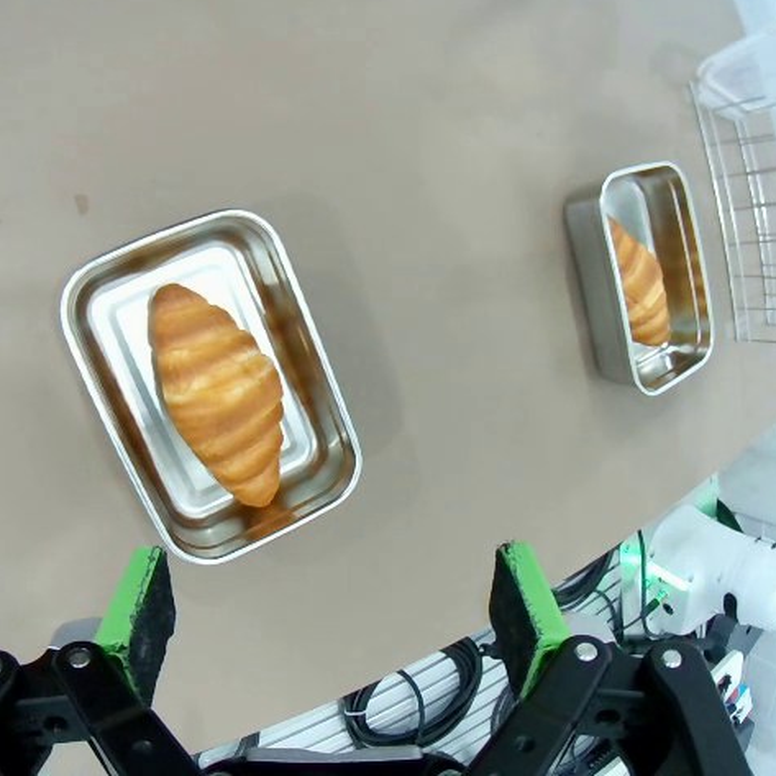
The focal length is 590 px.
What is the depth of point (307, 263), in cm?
38.2
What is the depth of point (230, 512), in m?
0.376
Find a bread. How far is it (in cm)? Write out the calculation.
Position in the image: (220, 386)
Endpoints: (151, 304), (280, 467)
Apparent size = sqrt((280 - 151)**2 + (467 - 304)**2) = 208 px
Real size ~ 12.6 cm
Distance from the camera = focal length * real size / apparent size = 590 * 12.6 / 208 = 35.7 cm
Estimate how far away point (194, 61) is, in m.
0.338
